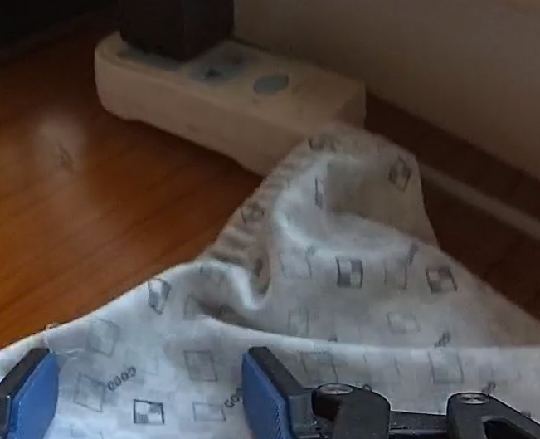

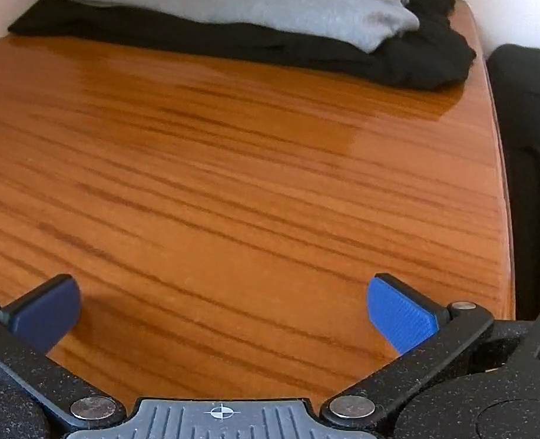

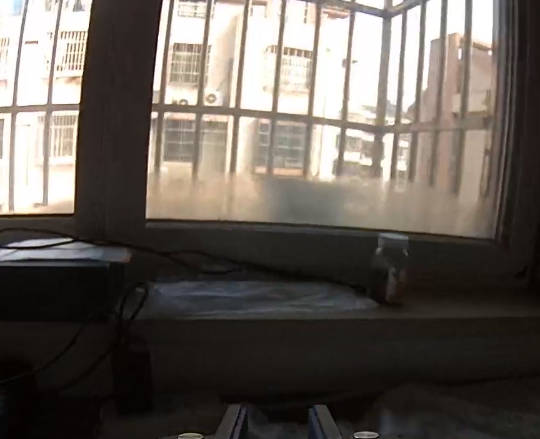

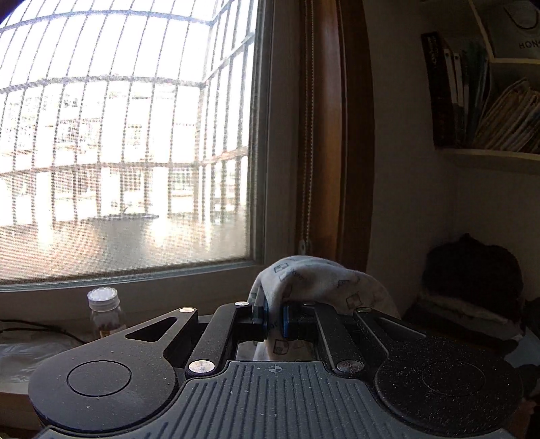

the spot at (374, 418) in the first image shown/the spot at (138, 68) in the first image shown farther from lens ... the spot at (138, 68) in the first image shown
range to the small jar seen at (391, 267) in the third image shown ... 57.6 centimeters
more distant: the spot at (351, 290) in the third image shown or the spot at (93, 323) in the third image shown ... the spot at (351, 290) in the third image shown
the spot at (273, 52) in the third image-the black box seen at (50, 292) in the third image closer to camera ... the black box seen at (50, 292) in the third image
